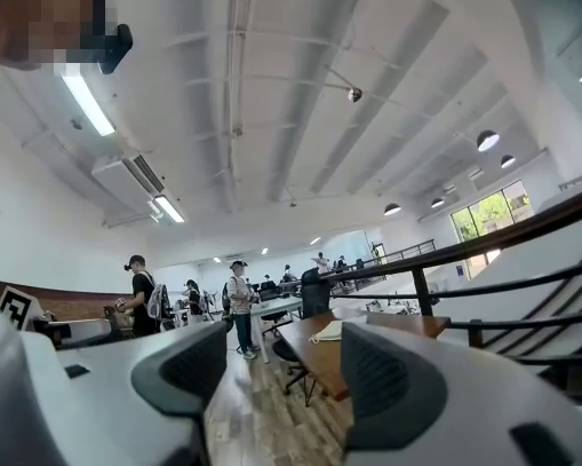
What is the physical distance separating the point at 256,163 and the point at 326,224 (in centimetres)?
315.3

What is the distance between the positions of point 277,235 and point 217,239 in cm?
182.1

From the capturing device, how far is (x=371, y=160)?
15.596 feet

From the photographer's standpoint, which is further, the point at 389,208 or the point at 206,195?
the point at 389,208

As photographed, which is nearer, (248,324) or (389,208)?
(248,324)

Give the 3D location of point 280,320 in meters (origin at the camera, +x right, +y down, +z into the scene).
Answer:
(-0.218, 1.961, 3.623)

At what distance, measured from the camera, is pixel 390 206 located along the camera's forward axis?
4915 mm

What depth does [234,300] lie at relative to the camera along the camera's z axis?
2.533 meters

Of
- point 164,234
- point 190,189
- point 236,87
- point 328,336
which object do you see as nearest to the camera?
point 328,336

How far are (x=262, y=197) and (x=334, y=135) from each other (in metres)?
2.692

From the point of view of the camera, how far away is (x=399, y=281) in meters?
5.611

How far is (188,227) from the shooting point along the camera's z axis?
4732 mm

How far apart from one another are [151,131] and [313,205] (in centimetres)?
486.5

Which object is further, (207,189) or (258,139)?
(207,189)

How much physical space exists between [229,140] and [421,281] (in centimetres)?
306.7

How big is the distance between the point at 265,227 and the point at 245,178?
5.770ft

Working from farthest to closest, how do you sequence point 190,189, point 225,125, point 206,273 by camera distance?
point 206,273 → point 190,189 → point 225,125

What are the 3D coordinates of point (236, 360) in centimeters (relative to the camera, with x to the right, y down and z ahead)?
(-87.5, 207.3, 233.4)

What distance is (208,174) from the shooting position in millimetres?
3435

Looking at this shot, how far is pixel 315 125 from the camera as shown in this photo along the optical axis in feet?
10.491

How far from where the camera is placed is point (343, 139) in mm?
3793

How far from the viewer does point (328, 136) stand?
11.893 ft

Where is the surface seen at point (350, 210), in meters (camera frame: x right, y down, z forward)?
(2.157, -0.834, 6.104)
